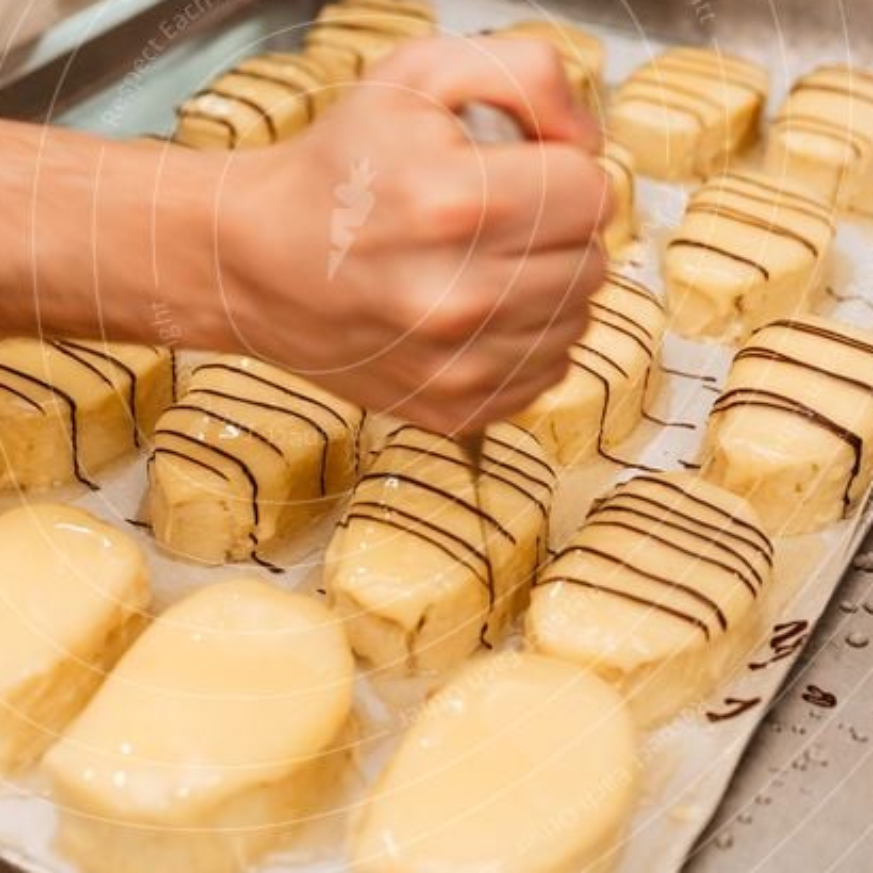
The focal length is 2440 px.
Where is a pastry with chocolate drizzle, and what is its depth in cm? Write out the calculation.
Position in the image: (656, 590)
Edges: (584, 665), (742, 501)
Apparent span = √((742 − 584)² + (665 − 501)²) = 228 px
Physical span ≈ 6.0 cm
Distance from the camera = focal length × physical span ÷ apparent span = 2440 × 6.0 ÷ 228 = 64.2 cm
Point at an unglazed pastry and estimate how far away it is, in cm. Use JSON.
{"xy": [492, 814], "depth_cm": 57.8}
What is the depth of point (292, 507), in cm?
69.8
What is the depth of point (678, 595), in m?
0.636
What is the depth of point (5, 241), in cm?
60.0
